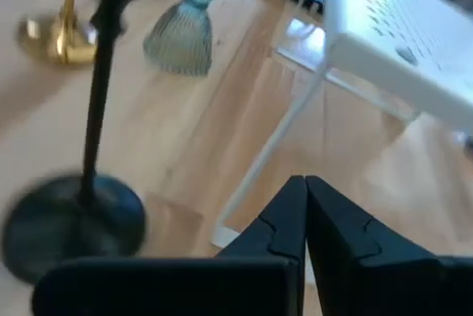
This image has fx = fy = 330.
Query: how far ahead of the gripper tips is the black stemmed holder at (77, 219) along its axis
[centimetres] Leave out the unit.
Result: 5.2
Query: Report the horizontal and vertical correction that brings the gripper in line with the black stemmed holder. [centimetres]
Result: 11.6 to the left; 4.6 down
